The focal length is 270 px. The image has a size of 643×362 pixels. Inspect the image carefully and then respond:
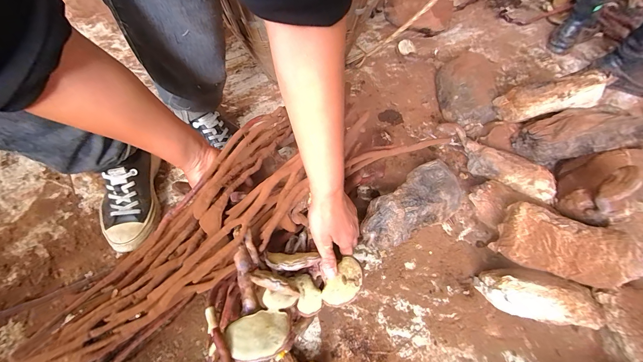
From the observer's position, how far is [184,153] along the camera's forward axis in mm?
376

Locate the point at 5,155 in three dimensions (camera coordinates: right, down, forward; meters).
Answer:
(-0.655, -0.053, 0.562)

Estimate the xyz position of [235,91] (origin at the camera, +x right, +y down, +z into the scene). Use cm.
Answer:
(-22.4, -23.1, 70.2)

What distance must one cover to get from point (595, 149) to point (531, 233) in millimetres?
240

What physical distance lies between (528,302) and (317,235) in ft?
1.038

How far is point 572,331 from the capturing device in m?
0.440

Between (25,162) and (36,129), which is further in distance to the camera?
(25,162)

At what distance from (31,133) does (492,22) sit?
1.221m

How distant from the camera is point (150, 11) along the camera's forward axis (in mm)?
313

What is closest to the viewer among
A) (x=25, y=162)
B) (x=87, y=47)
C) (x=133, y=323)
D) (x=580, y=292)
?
(x=87, y=47)

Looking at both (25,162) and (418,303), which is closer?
(418,303)

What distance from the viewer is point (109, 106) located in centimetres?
27.2

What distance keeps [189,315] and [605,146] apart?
770 mm

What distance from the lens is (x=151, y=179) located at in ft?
1.733

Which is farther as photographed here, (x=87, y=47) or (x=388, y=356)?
(x=388, y=356)

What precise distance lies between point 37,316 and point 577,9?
1.428 meters

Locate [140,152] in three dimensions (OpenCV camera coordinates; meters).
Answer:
(-0.341, -0.054, 0.509)

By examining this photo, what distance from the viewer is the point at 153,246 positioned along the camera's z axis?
0.410 meters

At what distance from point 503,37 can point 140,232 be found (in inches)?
45.31

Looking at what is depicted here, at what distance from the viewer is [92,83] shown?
25.8 centimetres

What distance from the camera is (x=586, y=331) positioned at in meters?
0.439

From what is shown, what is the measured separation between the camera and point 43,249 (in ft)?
1.540

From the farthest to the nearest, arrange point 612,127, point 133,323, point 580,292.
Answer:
1. point 612,127
2. point 580,292
3. point 133,323
